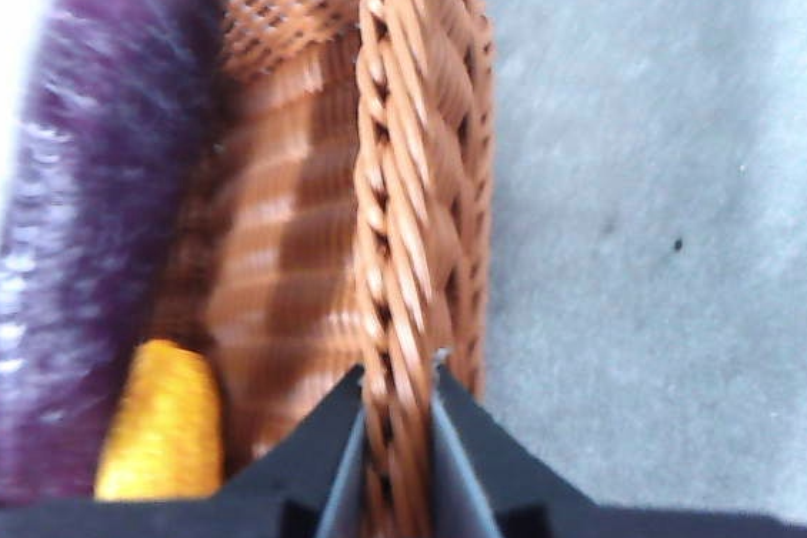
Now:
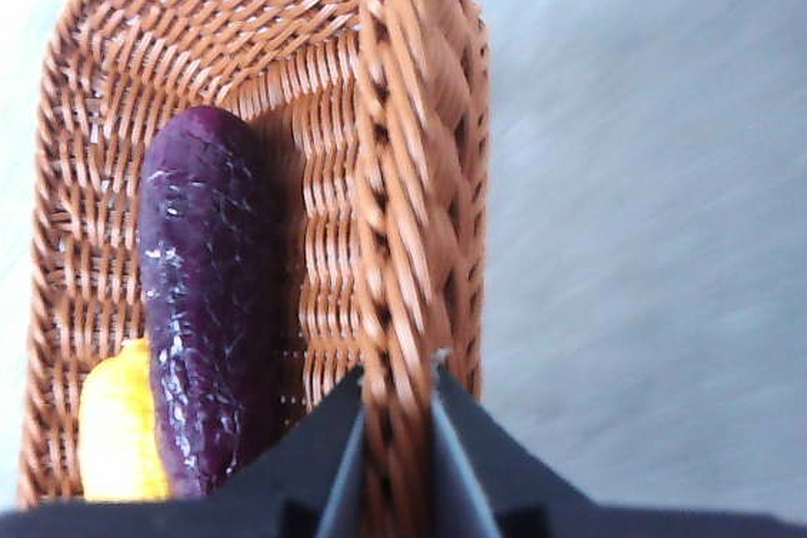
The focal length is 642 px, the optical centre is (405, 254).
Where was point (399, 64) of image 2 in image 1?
moved
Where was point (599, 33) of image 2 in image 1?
out of view
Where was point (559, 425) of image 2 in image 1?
[622, 243]
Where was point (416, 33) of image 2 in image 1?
moved
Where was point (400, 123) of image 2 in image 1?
moved
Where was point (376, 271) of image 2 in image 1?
moved
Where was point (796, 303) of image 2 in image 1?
out of view
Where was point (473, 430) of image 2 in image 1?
on the gripper
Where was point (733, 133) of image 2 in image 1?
out of view
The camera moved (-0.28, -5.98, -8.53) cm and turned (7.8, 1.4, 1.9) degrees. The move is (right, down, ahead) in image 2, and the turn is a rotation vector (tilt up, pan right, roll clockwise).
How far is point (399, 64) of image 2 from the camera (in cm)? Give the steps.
Match in image 1: it moved, so can't triangulate
Estimated depth ≈ 12.4 cm
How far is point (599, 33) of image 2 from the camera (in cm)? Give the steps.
Match in image 1: out of view, so can't triangulate
Estimated depth ≈ 37.9 cm
